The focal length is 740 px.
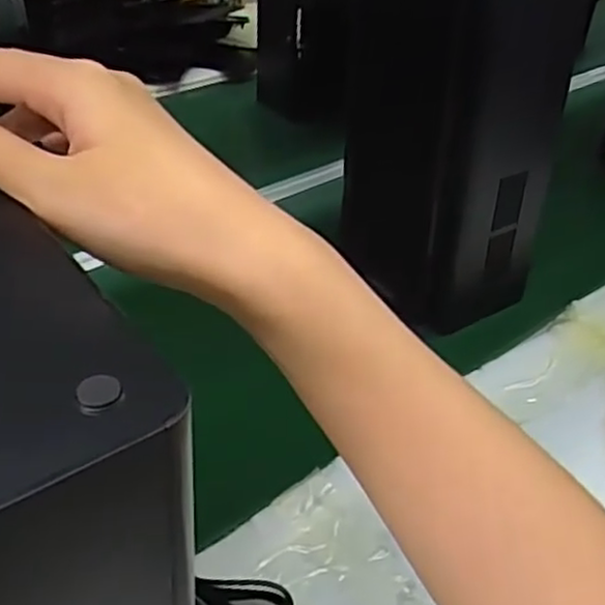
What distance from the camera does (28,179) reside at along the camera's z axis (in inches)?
9.56

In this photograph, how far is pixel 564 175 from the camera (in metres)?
1.204

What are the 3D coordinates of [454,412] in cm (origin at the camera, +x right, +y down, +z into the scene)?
(5.2, 3.8, 25.2)

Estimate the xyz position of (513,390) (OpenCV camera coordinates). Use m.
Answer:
(0.201, 0.083, 0.705)

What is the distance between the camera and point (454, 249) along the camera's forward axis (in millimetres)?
726

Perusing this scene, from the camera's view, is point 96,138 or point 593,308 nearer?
point 96,138

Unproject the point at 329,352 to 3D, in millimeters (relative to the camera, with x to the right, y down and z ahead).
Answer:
(9, 17, 245)

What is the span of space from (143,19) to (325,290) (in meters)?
1.399

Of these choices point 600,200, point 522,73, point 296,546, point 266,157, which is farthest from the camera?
point 266,157

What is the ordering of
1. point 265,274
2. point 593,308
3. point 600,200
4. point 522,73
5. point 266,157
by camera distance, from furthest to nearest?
1. point 266,157
2. point 600,200
3. point 593,308
4. point 522,73
5. point 265,274

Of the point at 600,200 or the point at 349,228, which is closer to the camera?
the point at 349,228

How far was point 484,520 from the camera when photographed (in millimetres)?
248

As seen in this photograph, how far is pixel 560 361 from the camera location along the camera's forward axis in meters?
0.727

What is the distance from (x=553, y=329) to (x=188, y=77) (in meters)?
0.886

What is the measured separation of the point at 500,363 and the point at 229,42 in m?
1.059

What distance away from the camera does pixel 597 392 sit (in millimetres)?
702

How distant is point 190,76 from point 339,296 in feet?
3.995

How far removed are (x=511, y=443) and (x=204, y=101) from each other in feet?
4.048

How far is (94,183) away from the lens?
0.793 ft

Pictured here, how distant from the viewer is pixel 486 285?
30.61 inches

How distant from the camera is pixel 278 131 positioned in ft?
4.295

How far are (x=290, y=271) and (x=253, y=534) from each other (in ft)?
1.202
